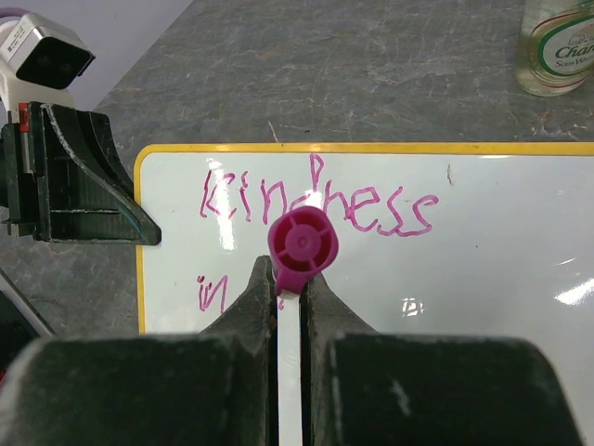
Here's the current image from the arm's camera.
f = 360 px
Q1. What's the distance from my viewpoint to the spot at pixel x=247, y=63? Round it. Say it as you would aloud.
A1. Fifty-two centimetres.

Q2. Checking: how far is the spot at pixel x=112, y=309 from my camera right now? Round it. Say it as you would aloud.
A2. Thirty-nine centimetres.

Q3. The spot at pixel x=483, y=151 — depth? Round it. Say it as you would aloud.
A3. Seventeen centimetres.

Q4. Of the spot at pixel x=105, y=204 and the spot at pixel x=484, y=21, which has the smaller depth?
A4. The spot at pixel x=105, y=204.

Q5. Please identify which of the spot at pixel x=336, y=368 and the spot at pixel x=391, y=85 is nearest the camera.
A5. The spot at pixel x=336, y=368.

